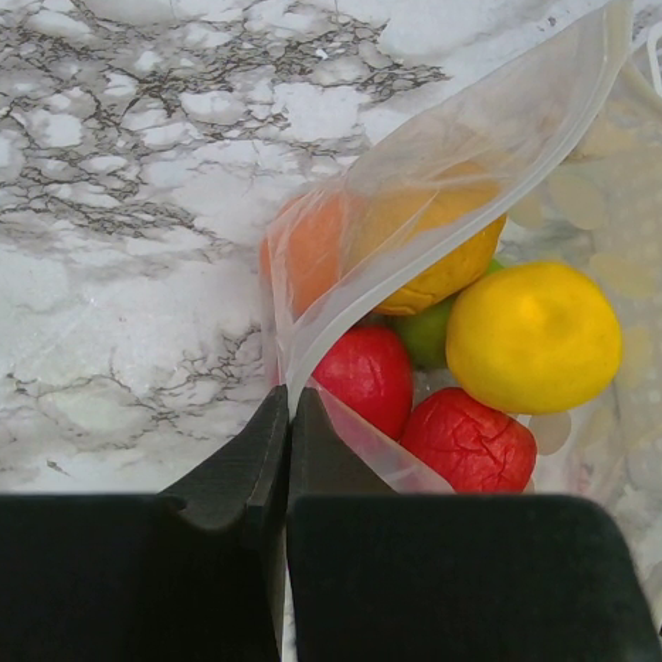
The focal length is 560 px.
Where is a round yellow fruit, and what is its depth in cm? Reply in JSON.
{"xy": [535, 332], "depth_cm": 23.7}
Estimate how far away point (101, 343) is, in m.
0.32
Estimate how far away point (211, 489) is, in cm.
8.0
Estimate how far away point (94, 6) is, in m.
0.34
